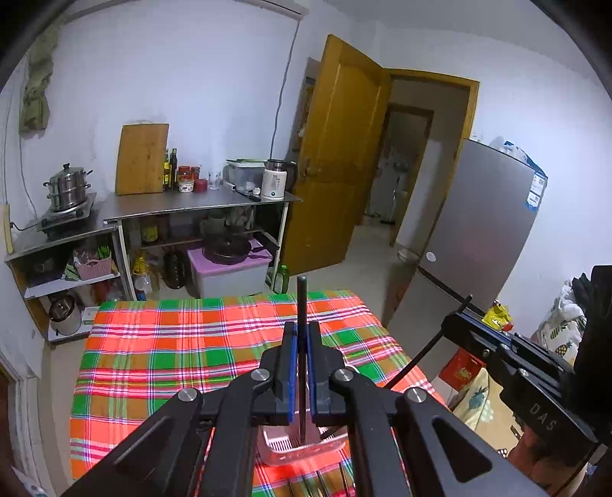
quick check: point (x=480, y=289) or point (x=267, y=251) closer to cam? Tell me briefly.
I'd say point (x=480, y=289).
Tell me the distance from the camera to point (x=449, y=271). Give it in inches. Tell me briefly.
It's about 42.0 inches away.
I want to know how far point (x=477, y=304) is from point (x=406, y=403). Give it in inches. Tell me briefly.
I'd say 49.4 inches.
Can you measure point (x=449, y=271) to point (x=267, y=251)? Give it in inches. Tell me briefly.
I get 45.7 inches.
How much more depth does point (x=173, y=215) have than point (x=477, y=304)? Give it in inches. Tell me briefly.
Around 14.7 inches deeper.
Tell me: point (x=403, y=386) or point (x=406, y=403), which is nearer the camera? Tell me briefly.
Point (x=406, y=403), by the look of it.
